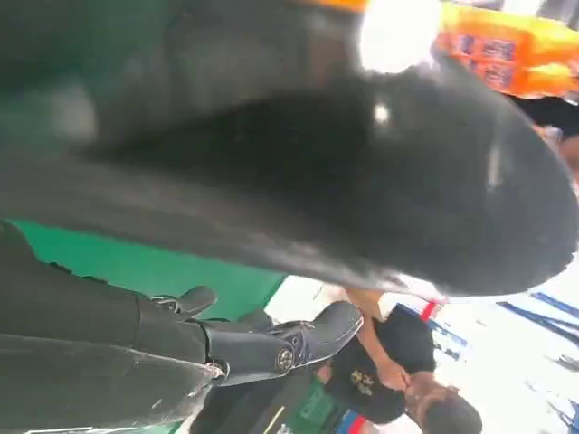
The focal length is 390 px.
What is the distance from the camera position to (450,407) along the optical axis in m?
1.27

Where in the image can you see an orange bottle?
(512,50)

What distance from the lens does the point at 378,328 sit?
155.3 centimetres

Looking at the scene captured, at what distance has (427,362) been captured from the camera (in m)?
1.50

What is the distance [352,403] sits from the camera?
5.252 feet
